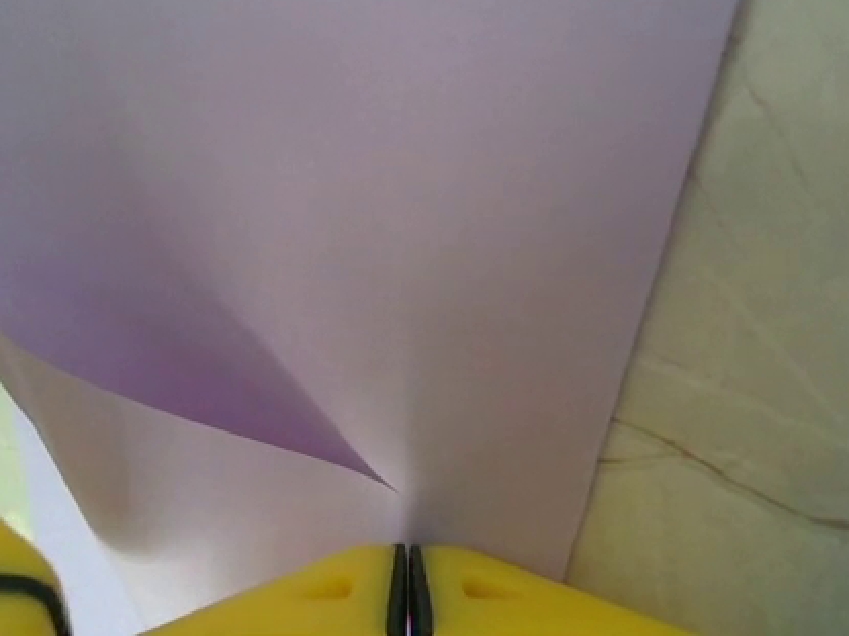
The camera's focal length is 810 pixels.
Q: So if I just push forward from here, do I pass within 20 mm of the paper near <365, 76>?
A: No.
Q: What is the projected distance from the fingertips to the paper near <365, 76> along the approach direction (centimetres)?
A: It's 0.6 cm.
